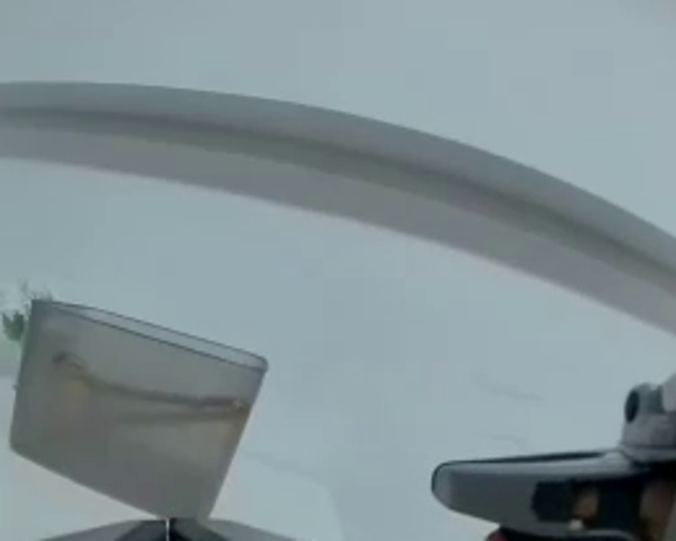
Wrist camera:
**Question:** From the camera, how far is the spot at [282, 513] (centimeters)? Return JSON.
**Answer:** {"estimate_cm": 58.1}

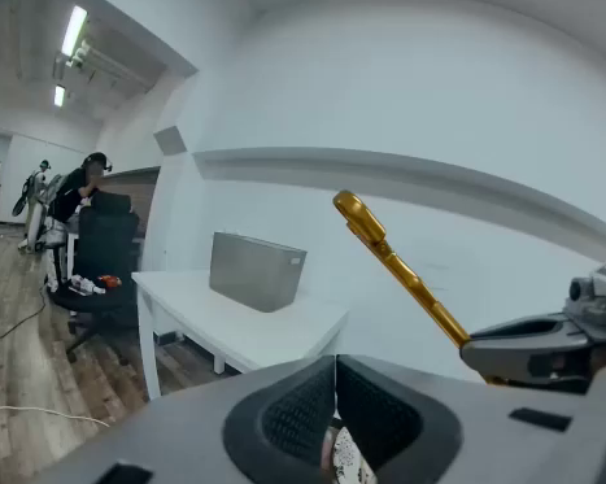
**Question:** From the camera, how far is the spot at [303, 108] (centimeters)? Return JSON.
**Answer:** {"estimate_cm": 92.6}

